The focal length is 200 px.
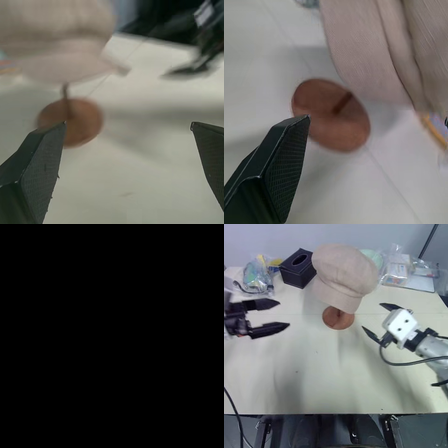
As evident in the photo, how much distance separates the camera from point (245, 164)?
0.066 metres

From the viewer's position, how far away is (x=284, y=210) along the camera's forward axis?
0.077m

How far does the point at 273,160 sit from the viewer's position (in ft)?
0.219

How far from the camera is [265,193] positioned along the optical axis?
0.211 ft

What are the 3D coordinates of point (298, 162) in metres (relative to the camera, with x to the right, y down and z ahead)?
(-0.017, 0.023, 0.089)

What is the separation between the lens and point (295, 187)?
8.6 centimetres

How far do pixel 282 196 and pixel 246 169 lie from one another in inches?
0.72

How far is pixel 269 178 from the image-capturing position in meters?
0.065

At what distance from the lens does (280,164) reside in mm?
72

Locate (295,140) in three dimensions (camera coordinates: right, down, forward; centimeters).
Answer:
(-1.7, 1.2, 8.4)

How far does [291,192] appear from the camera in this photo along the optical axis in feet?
0.269

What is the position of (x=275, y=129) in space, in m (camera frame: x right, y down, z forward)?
(-0.025, 0.007, 0.081)

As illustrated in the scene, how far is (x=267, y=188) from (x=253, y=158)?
1.1 centimetres

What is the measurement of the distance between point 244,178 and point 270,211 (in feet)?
0.055

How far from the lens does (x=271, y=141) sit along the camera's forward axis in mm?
73
